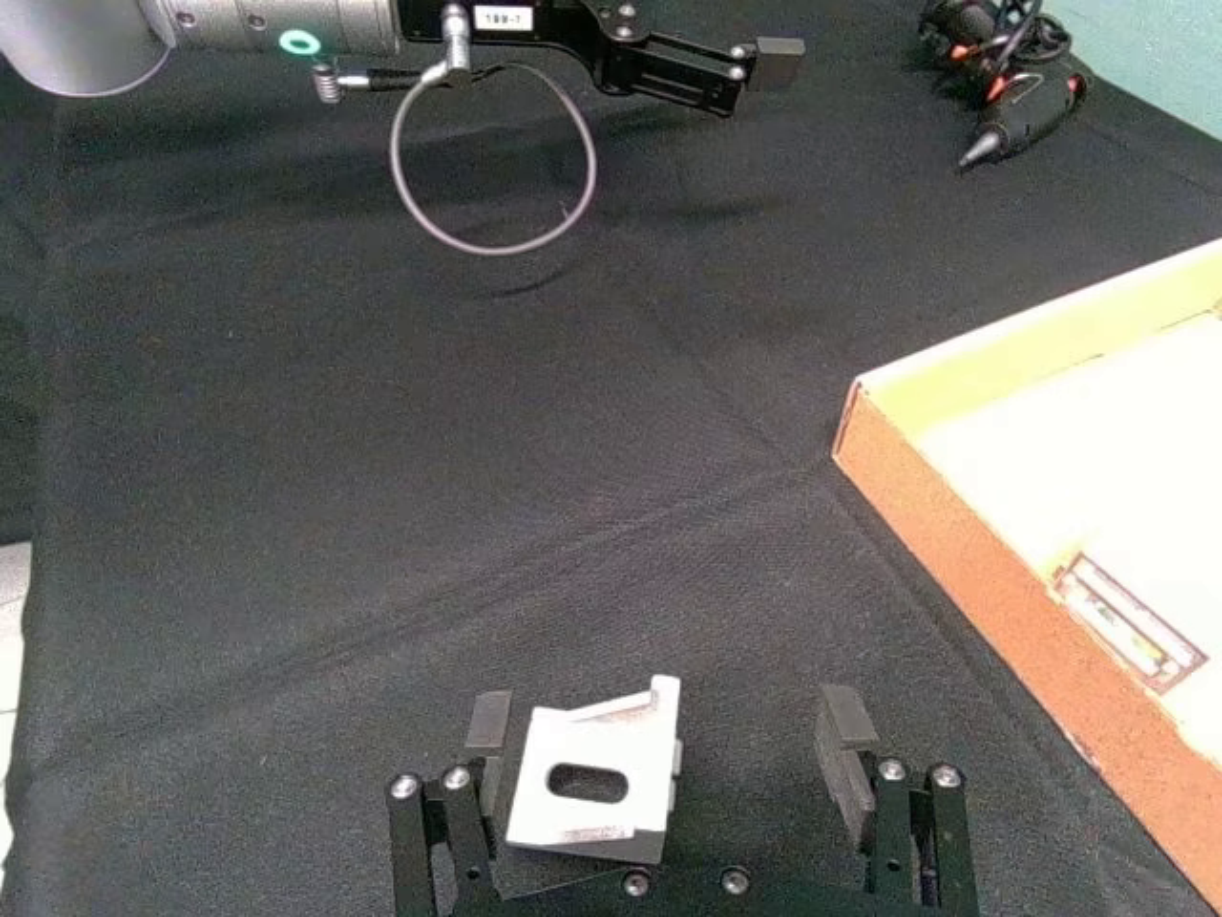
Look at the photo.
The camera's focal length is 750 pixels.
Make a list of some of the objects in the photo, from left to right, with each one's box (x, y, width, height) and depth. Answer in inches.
silver metal bracket: [506, 676, 176, 188], 7.6 in
orange cardboard box: [834, 241, 388, 666], 10.6 in
black handheld tool: [918, 0, 176, 170], 16.2 in

